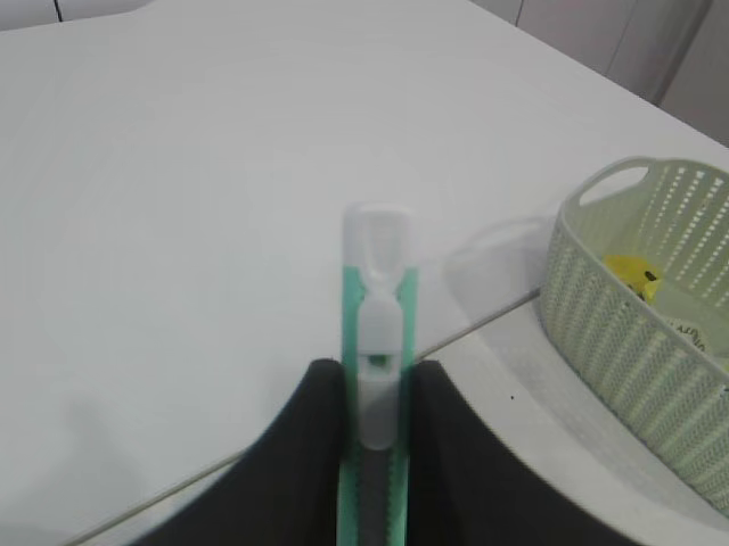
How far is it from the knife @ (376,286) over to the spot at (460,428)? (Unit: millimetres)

30 millimetres.

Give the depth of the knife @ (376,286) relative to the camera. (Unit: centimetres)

10.6 centimetres.

